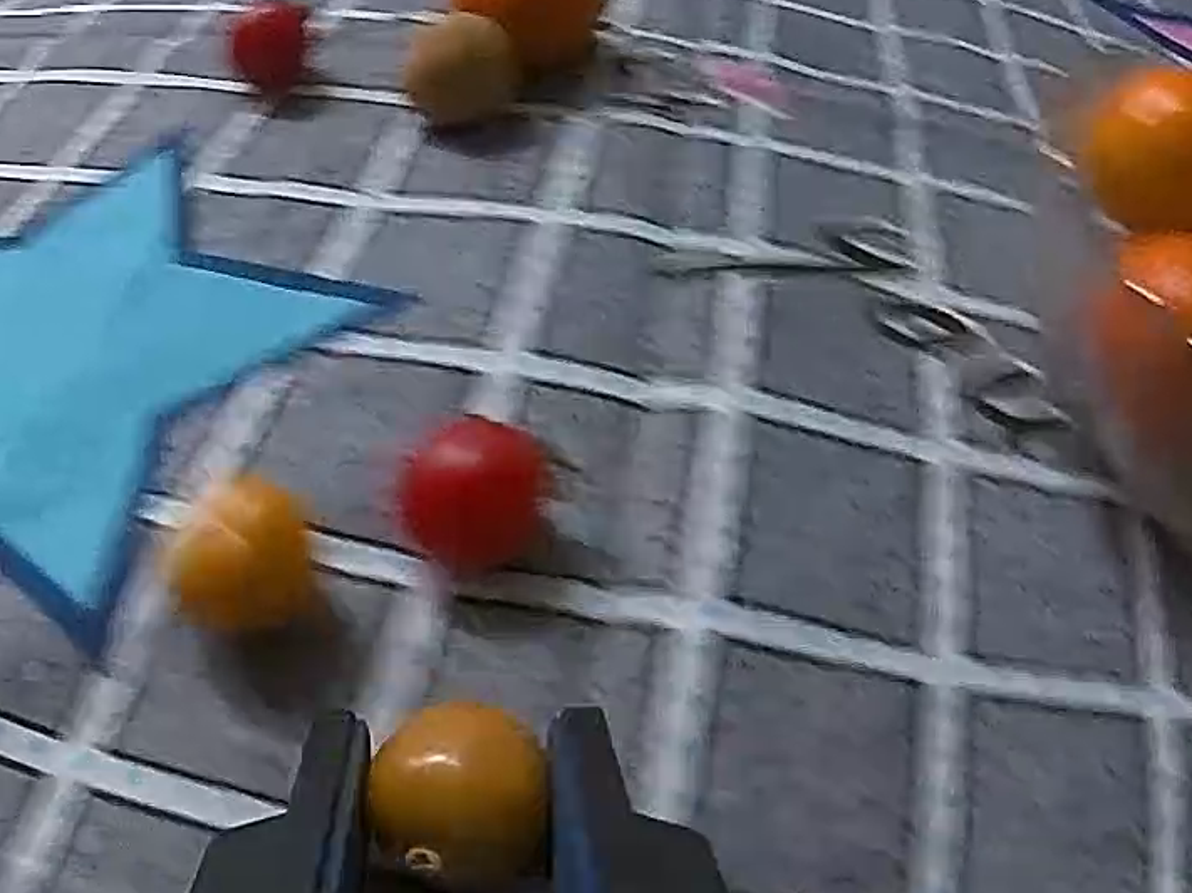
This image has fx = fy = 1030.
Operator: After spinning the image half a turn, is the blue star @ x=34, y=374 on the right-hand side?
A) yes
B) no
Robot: A
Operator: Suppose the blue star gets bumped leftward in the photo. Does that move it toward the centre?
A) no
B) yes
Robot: A
